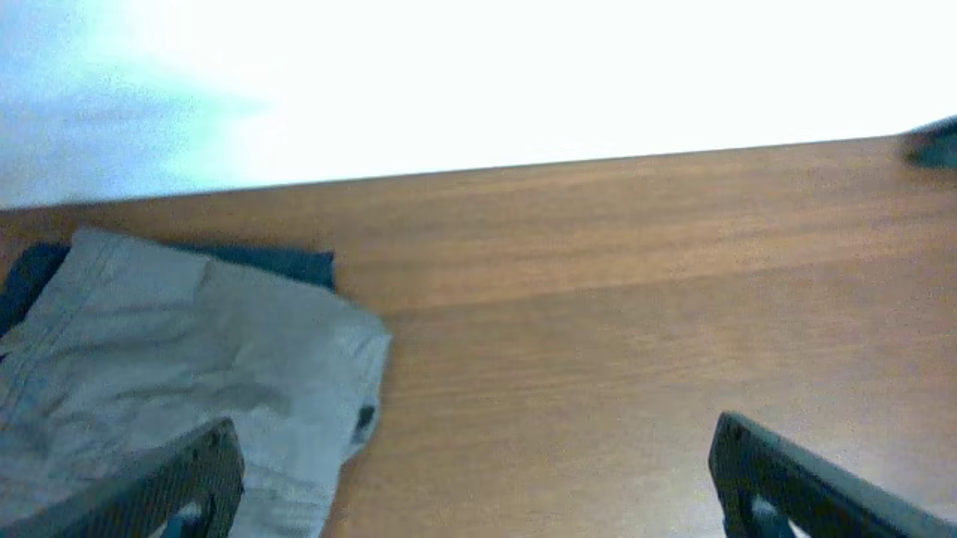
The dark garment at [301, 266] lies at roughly 44 cm from the camera.
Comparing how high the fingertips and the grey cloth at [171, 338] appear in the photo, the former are lower.
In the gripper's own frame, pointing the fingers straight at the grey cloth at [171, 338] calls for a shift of 24 cm to the left and 14 cm down.
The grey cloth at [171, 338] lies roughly 37 cm from the fingertips.
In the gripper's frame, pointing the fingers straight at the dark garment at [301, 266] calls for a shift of 16 cm to the left and 12 cm down.
